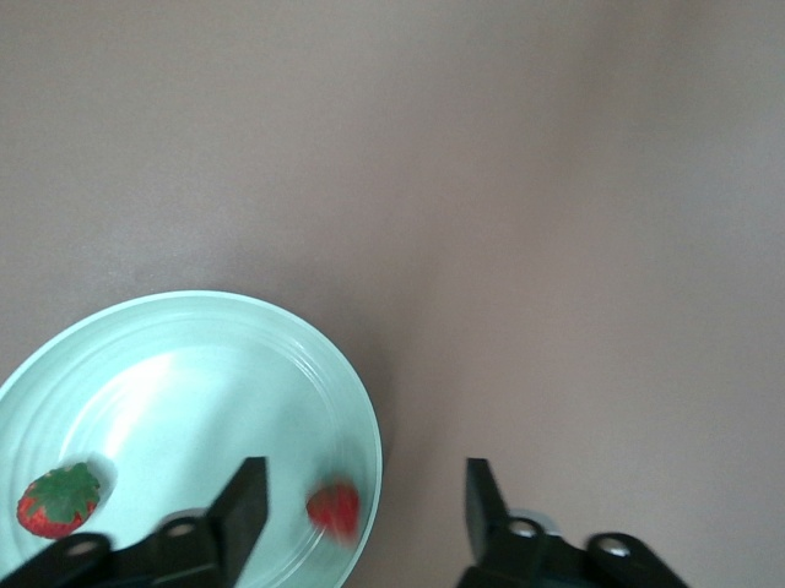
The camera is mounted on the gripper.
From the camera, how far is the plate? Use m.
0.261 meters
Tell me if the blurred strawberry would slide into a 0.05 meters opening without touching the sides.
Yes
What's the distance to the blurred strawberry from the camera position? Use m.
0.270 meters
